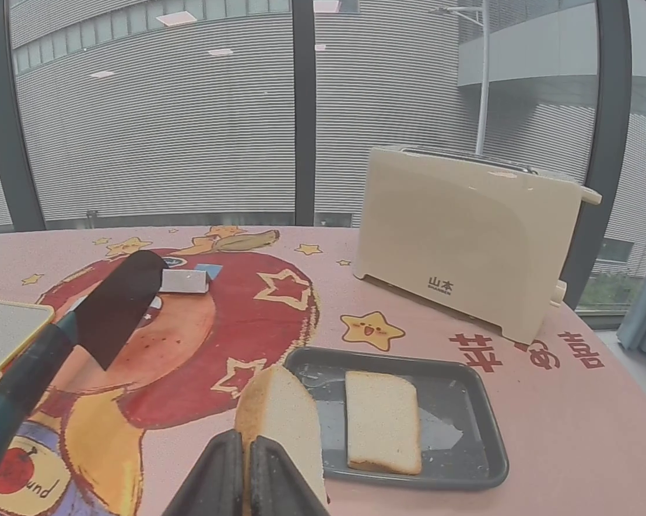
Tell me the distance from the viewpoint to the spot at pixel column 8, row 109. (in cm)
Maybe 92.4 cm.

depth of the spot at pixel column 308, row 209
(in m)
About 1.205 m.

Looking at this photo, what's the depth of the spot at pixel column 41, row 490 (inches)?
4.1 in, roughly.

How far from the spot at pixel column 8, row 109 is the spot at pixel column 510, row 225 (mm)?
Just about 1952 mm.

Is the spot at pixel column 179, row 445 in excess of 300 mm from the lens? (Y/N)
N.

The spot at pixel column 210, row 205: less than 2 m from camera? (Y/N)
Y.

